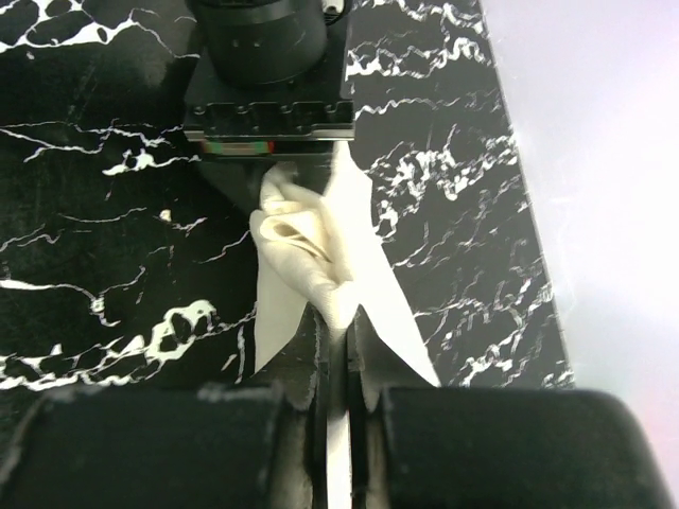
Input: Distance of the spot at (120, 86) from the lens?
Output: Estimated at 21.7 cm.
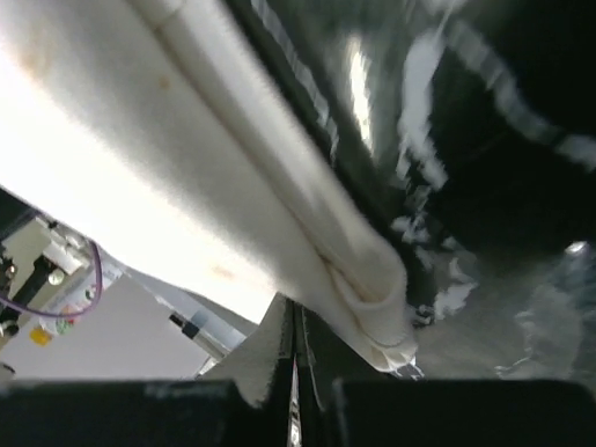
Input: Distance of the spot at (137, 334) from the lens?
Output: Estimated at 197.8 cm.
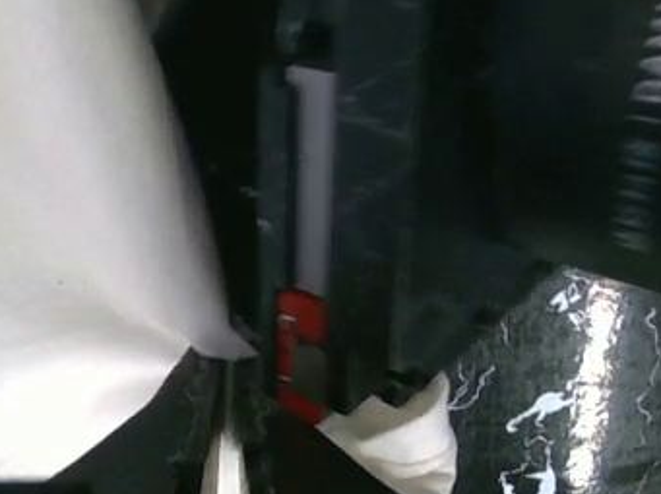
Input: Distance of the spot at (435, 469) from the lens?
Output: Estimated at 22.6 cm.
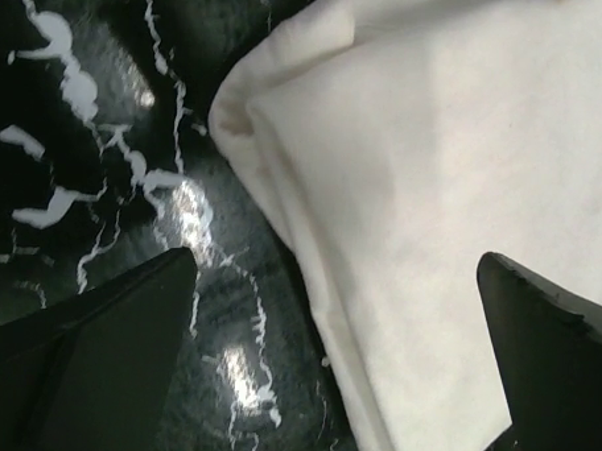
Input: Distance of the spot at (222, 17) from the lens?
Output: Estimated at 15.1 cm.
